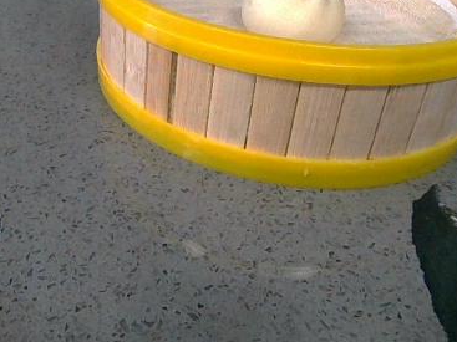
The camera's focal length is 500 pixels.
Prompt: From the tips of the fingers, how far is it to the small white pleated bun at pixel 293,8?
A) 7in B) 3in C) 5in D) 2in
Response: A) 7in

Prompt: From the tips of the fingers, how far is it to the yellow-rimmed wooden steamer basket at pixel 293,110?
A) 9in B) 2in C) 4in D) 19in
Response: C) 4in

